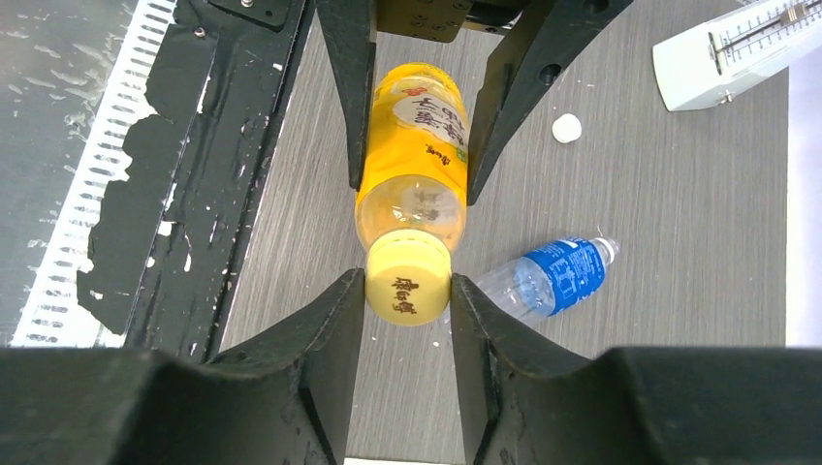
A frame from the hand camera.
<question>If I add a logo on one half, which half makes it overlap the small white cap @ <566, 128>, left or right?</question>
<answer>right</answer>
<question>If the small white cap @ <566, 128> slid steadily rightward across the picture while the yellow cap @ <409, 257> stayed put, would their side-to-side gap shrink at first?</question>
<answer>no</answer>
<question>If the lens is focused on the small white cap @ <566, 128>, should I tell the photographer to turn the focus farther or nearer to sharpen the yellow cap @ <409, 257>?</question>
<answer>nearer</answer>
